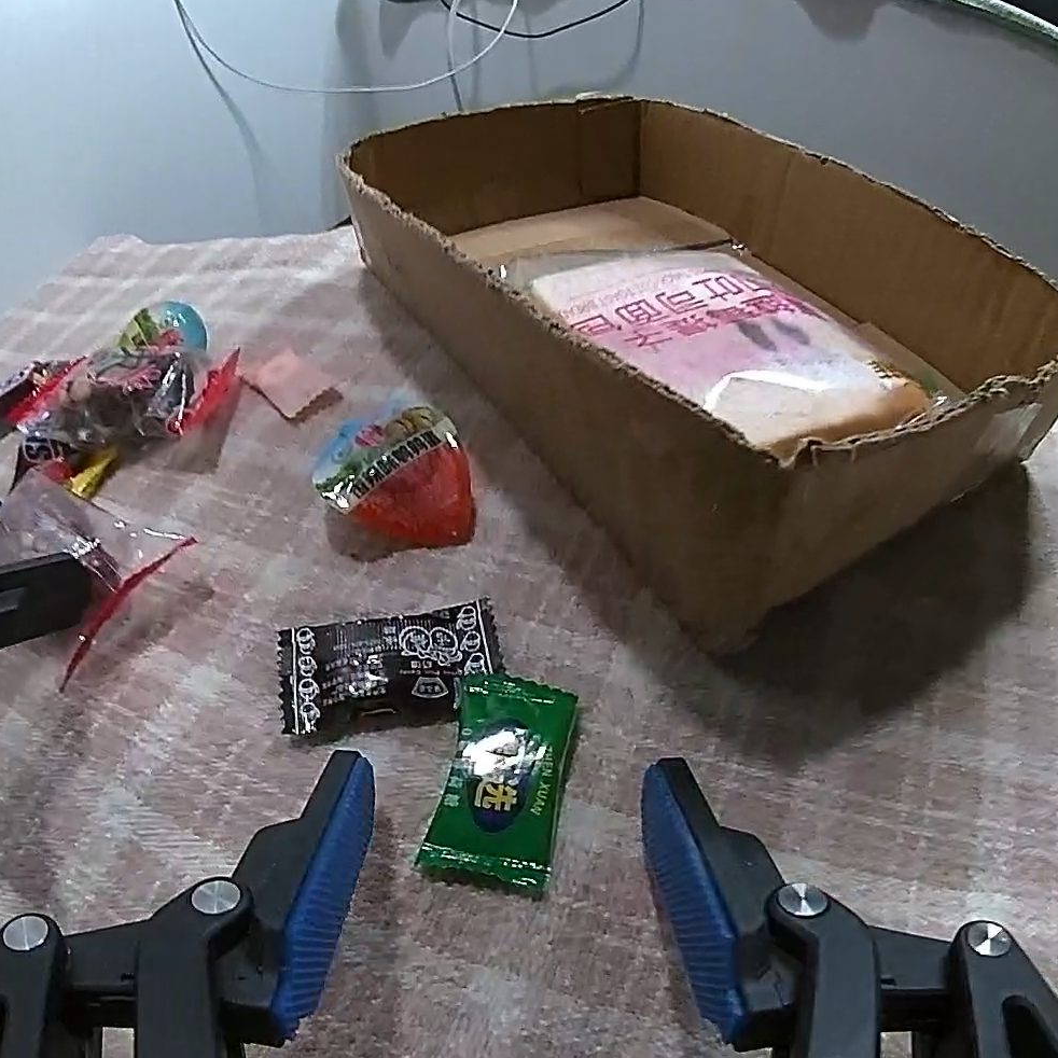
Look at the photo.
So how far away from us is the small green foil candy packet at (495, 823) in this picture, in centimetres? 12.4 cm
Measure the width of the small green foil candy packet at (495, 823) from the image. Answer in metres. 0.022 m
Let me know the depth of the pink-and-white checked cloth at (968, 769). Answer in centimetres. 12.4 cm
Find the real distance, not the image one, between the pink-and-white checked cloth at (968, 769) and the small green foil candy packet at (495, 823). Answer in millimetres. 110 mm
